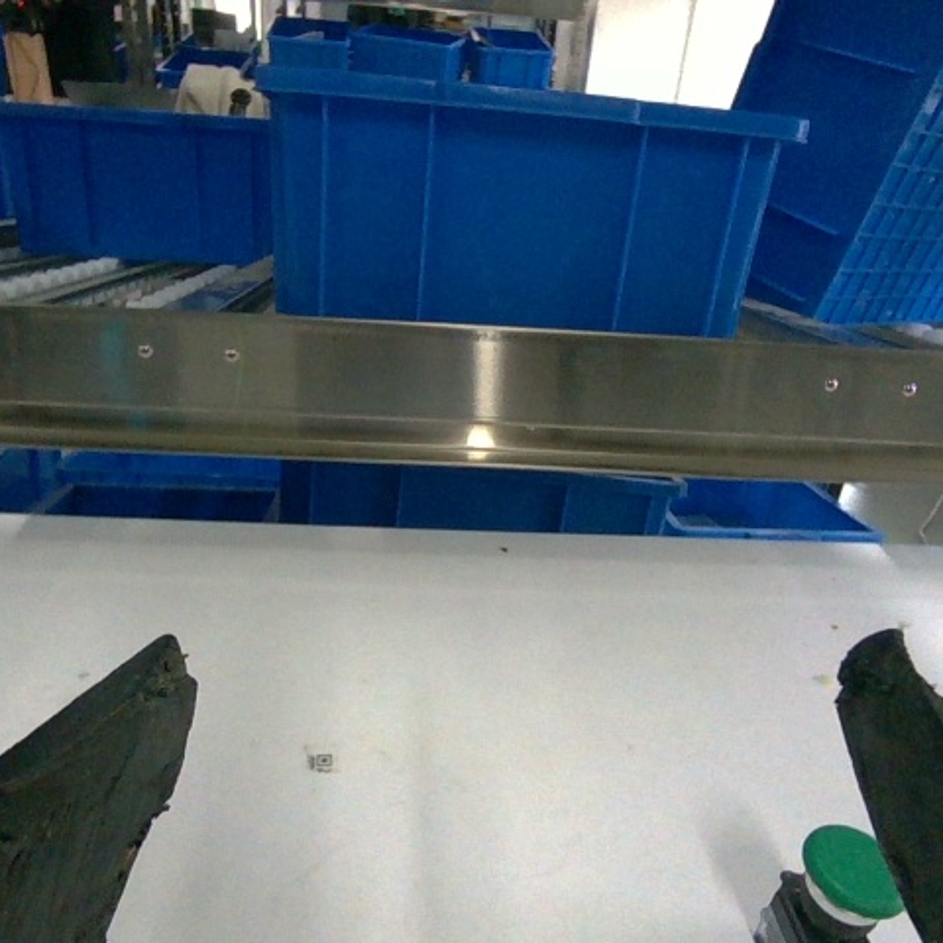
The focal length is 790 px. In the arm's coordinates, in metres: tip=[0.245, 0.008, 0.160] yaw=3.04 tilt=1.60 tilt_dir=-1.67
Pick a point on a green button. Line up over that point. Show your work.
Green button: at (849, 873)
Going straight down, the gripper lands: below the picture
Offset right in the picture ~ 0.155 m
Offset up in the picture ~ 0.113 m
Picture right, in the arm's axes = (cos(yaw), sin(yaw)) = (cos(3.04), sin(3.04)) = (-0.995, 0.101)
Picture up, in the arm's axes = (-sin(yaw), cos(yaw)) = (-0.101, -0.995)
Move = offset right * picture right + offset up * picture up = 0.155 * (-0.995, 0.101) + 0.113 * (-0.101, -0.995) = (-0.166, -0.097) m
Goal = tip + move = (0.245, 0.008) + (-0.166, -0.097) = (0.079, -0.089) m
Length of the move = sqrt((-0.166)**2 + (-0.097)**2) = 0.192 m
Lined up before moving (within 0.02 m)? 0.192 >= 0.02, so no
